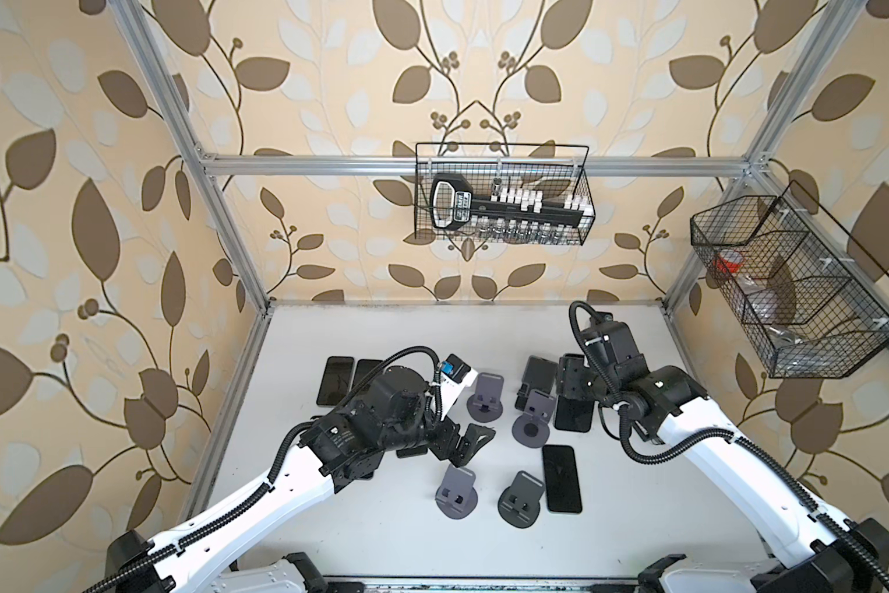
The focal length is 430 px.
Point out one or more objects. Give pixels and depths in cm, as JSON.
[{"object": "black socket tool set", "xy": [454, 204], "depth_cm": 86.2}]
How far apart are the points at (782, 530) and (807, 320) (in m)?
0.513
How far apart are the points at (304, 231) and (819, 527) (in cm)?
108.9
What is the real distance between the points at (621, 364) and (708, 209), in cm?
49.3
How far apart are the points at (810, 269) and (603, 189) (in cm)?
42.7
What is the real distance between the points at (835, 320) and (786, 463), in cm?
31.2
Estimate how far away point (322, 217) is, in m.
1.058
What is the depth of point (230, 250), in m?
1.110
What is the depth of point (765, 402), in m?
0.918
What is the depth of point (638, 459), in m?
0.487
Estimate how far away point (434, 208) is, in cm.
87.5
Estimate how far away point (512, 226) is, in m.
0.901
